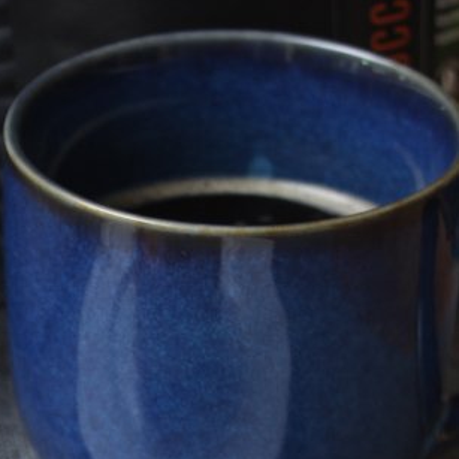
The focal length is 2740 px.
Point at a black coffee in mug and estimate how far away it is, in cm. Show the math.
Location: (235, 201)
Endpoints: (103, 201), (373, 204)
Size in pixels = √((373 - 103)² + (204 - 201)²) = 270 px
Actual size ≈ 5.0 cm
Distance = focal length · actual size / size in pixels = 2740 · 5.0 / 270 = 50.7 cm
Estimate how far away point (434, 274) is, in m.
0.464
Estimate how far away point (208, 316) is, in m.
0.455
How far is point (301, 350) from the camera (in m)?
0.457
